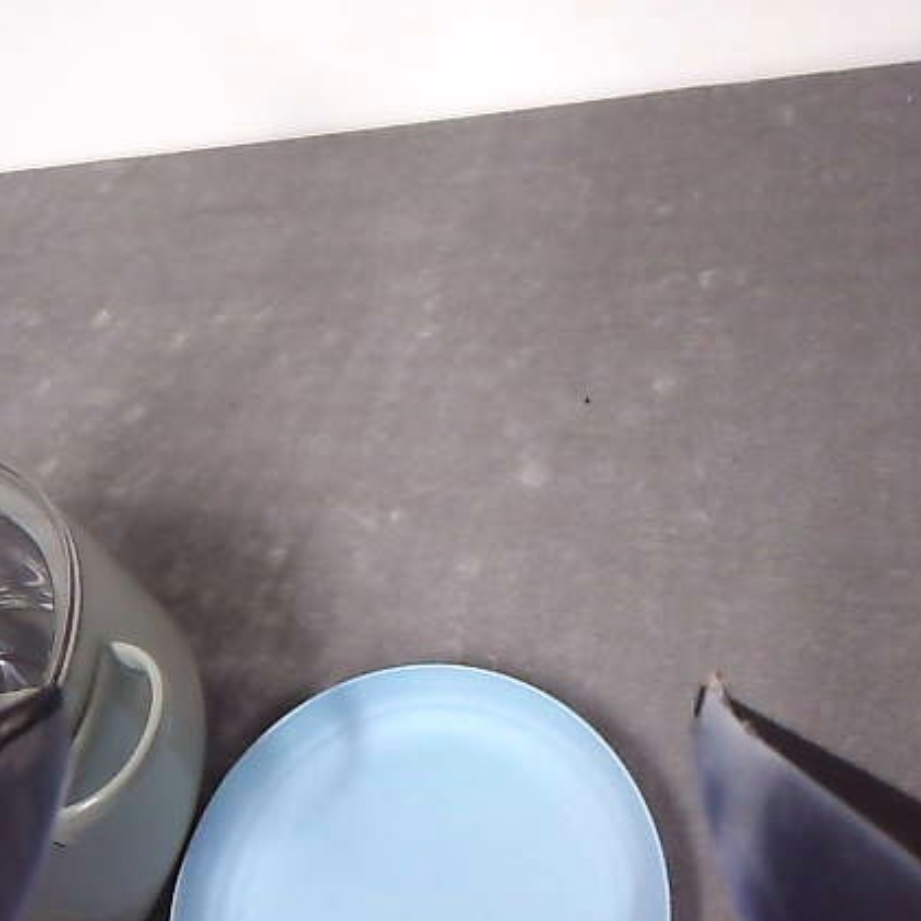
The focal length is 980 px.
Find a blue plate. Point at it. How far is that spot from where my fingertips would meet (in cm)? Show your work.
Where the fingertips would meet: pixel (381, 712), depth: about 13.4 cm
Blue plate: pixel (436, 821), depth: about 42.1 cm
Ahead = object depth - fingertip depth = 42.1 - 13.4 = 28.7 cm
Right of the fingertips: about 2.3 cm
Down from the fingertips: about 10.2 cm
Straight-line distance = sqrt(ahead^2 + right^2 + down^2) = sqrt(28.7^2 + 2.3^2 + 10.2^2) = 30.5 cm
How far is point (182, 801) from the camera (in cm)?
41.6
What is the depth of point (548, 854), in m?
0.400
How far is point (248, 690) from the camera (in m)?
0.491
